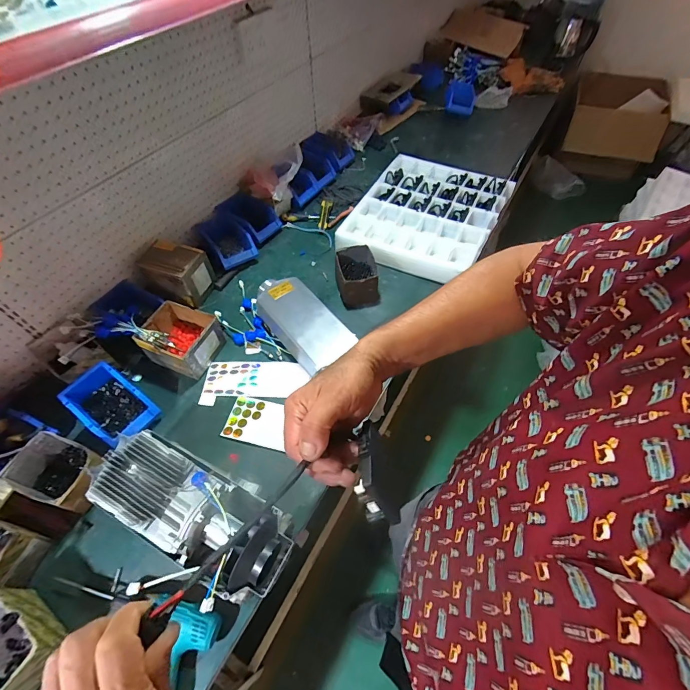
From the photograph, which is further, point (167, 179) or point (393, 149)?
point (393, 149)

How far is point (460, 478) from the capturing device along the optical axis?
1.136ft

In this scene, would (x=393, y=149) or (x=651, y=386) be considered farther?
(x=393, y=149)

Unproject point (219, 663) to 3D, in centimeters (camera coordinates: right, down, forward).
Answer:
(-20.9, 52.7, 58.4)

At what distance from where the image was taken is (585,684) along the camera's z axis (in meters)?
0.17

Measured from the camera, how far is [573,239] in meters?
0.34

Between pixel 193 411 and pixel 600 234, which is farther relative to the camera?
pixel 193 411

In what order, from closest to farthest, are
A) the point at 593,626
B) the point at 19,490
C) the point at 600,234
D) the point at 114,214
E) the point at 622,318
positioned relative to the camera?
the point at 593,626
the point at 622,318
the point at 600,234
the point at 19,490
the point at 114,214

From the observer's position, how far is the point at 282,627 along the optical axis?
115.1cm

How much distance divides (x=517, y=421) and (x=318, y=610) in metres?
1.28

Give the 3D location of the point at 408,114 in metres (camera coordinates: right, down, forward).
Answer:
(0.297, -1.077, 1.652)

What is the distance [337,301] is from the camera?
3.317 feet

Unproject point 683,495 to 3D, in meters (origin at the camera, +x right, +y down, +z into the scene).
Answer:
(0.141, 0.063, 0.147)

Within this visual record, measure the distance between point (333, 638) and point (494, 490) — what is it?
1270mm

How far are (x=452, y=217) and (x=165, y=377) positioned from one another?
1.02 metres

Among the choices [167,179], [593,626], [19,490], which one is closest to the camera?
[593,626]

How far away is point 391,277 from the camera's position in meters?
1.08

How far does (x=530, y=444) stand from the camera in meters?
0.25

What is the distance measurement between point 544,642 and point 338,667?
1.23 m

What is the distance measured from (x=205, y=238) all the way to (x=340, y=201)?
0.50 metres

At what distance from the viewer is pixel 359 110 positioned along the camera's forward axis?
158.9cm

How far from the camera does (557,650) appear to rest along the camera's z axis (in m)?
0.18

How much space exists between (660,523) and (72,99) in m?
1.03
